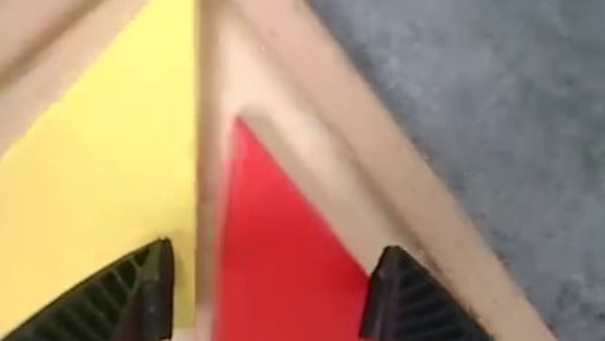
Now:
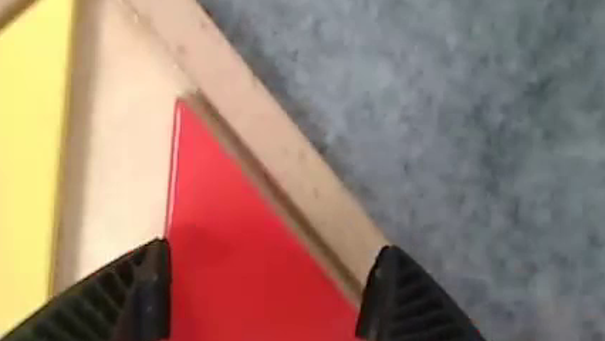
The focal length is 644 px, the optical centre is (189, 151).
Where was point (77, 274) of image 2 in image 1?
hidden
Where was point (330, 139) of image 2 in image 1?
[423, 130]
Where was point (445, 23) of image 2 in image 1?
[550, 2]
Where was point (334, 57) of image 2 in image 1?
[429, 40]
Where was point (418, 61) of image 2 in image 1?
[519, 43]
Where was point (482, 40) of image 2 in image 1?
[589, 20]
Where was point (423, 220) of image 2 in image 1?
[519, 212]
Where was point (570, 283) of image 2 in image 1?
out of view
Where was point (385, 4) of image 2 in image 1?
out of view
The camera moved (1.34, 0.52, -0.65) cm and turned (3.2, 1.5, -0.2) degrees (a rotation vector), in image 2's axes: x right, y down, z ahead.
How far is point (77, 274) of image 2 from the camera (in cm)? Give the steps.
Match in image 1: hidden, so can't triangulate
Depth ~ 13.7 cm
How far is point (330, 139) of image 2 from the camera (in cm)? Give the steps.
Match in image 1: (423, 130)
Lens distortion: small
Without the rotation = (423, 130) rotated by (-3.2, -1.5, 0.2) degrees = (404, 167)
Parallax in x = 404 - 330 = 74 px
Pixels from centre = 404 - 189 = 215 px
Depth = (focal length * move right - pixels from centre * move ahead) / parallax = (644 * 1.34 - 215 * (-0.65)) / 74 = (862.96 - (-139.75)) / 74 = 1002.71 / 74 = 13.6 cm
